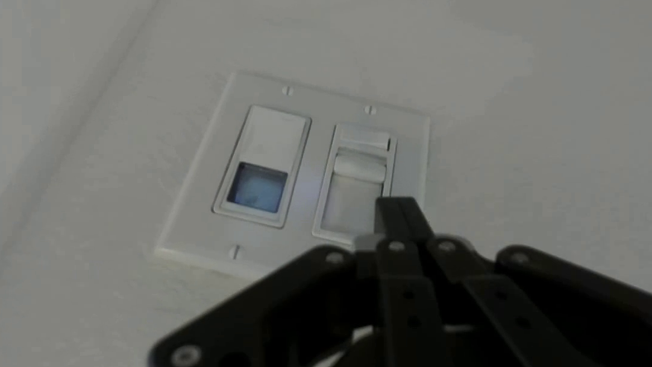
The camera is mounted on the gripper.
Prompt: need distance the white rectangular wall plate seen at (311,171) to the white plastic slide switch seen at (354,194)
Measure in cm. Answer in JSON.
Response: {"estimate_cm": 2.4}

Prompt: need distance the spot at (228,9) to the spot at (70,203)
Measure in cm. Answer in JSON.
Response: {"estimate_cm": 15.3}

Prompt: need distance the spot at (233,246) to the spot at (479,87)
Measure in cm. Answer in JSON.
Response: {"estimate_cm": 18.1}

Prompt: need distance the spot at (70,169) to the spot at (245,108)
Measure in cm. Answer in JSON.
Response: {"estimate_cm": 8.9}

